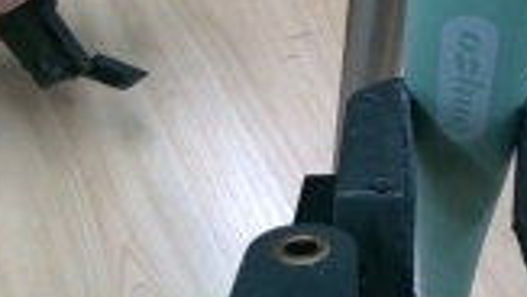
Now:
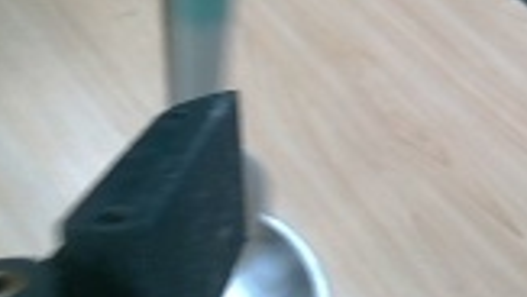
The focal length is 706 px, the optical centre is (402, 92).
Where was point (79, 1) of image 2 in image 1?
[249, 41]
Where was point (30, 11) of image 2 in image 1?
[207, 47]
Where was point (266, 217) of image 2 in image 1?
hidden
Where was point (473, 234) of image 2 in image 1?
out of view
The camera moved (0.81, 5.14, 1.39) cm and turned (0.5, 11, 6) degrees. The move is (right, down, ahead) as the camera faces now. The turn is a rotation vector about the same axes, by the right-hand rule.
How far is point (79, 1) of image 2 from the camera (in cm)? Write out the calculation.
Match in image 1: (249, 41)
Lens distortion: small
Corrected for the turn = (249, 41) rotated by (-0.5, -11, -6) degrees = (95, 69)
Parallax in y = 69 - 1 = 68 px
Pixels from centre = 69 - 92 = -23 px
Depth = (focal length * move down - pixels from centre * move ahead) / parallax = (706 * 5.14 - (-23) * 1.39) / 68 = (3628.84 - (-31.97)) / 68 = 3660.81 / 68 = 53.8 cm
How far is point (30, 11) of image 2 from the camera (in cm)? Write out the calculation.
Match in image 1: (207, 47)
Lens distortion: small
Corrected for the turn = (207, 47) rotated by (-0.5, -11, -6) degrees = (48, 80)
Parallax in y = 80 - 11 = 69 px
Pixels from centre = 80 - 92 = -12 px
Depth = (focal length * move down - pixels from centre * move ahead) / parallax = (706 * 5.14 - (-12) * 1.39) / 69 = (3628.84 - (-16.68)) / 69 = 3645.52 / 69 = 52.8 cm
